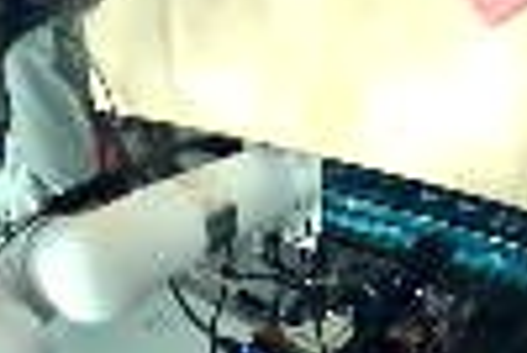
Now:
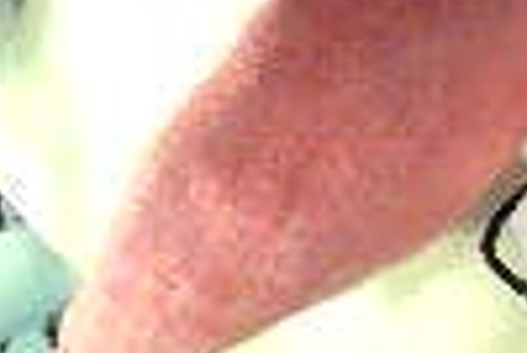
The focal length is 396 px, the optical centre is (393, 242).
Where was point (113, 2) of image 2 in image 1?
out of view
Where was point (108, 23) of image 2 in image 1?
out of view
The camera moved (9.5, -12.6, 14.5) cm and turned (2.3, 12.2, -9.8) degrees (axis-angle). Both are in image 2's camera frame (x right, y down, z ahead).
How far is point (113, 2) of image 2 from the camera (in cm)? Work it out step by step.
In image 1: out of view, so can't triangulate
Depth ≈ 16.7 cm
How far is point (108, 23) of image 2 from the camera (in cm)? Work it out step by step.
In image 1: out of view, so can't triangulate
Depth ≈ 17.3 cm
